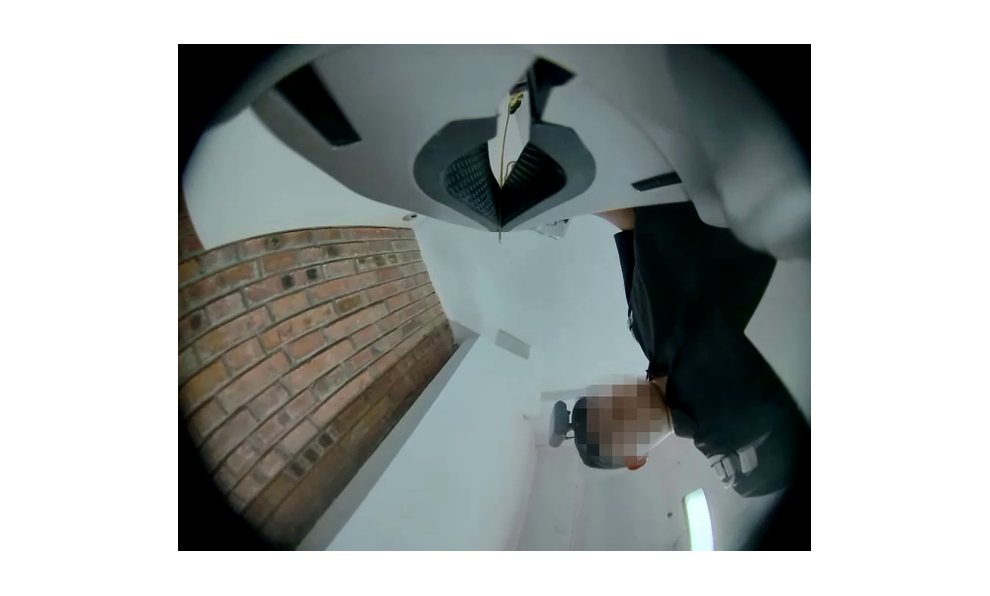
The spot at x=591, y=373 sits 0.890 m from the camera.
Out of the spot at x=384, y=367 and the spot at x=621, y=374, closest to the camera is the spot at x=384, y=367.
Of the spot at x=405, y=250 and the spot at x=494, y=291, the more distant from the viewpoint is the spot at x=494, y=291.
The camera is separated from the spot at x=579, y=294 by 0.743 m.
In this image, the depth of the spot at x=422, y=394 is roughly 0.474 m.
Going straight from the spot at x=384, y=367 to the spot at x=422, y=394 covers 0.171 m.
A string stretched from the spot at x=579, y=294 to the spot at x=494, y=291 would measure 0.458 m.
